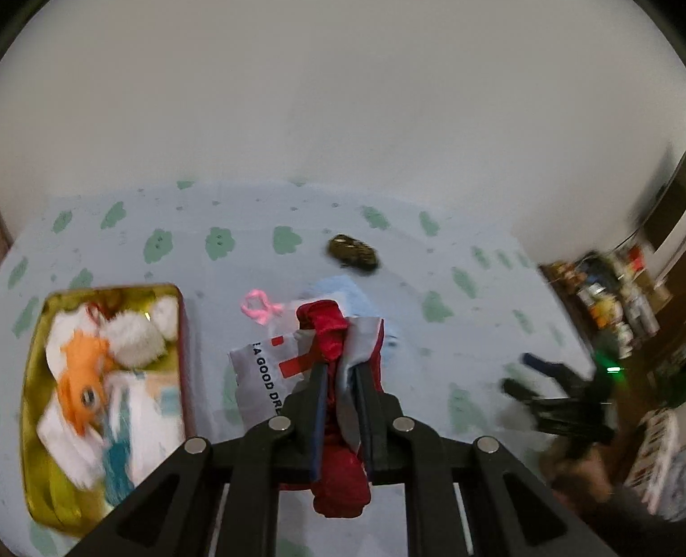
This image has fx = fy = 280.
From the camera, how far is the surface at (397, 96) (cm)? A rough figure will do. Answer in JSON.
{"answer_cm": 39}
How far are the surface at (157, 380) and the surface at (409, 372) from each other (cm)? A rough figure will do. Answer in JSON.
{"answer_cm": 27}
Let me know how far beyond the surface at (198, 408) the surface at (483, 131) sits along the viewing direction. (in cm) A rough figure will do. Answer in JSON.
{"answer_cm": 25}
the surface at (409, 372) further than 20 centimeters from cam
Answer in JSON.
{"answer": true}
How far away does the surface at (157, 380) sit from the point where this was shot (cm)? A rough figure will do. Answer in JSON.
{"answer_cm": 20}
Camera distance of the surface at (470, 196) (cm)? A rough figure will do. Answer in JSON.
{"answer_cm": 59}
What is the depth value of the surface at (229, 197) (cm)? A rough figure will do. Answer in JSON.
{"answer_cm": 42}
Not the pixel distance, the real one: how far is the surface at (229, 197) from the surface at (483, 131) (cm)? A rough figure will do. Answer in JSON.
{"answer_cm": 51}
